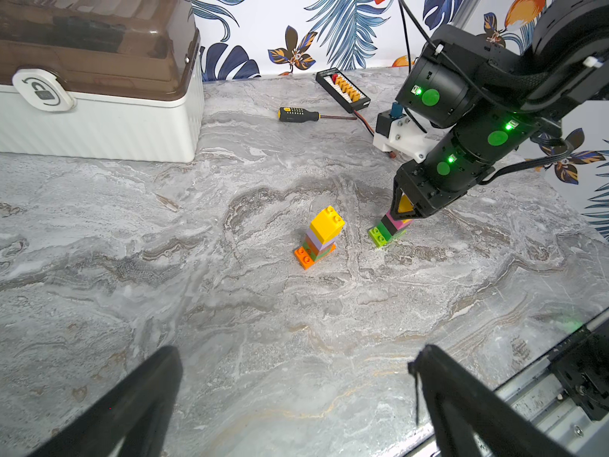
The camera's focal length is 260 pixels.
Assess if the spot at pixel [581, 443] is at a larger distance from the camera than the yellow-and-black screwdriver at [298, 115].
No
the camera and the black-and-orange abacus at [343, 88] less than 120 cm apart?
Yes
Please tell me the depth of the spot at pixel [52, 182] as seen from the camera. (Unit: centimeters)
39.7
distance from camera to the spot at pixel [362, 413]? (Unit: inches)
12.9
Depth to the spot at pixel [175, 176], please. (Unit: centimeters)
44.1
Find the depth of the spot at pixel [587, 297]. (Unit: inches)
18.4
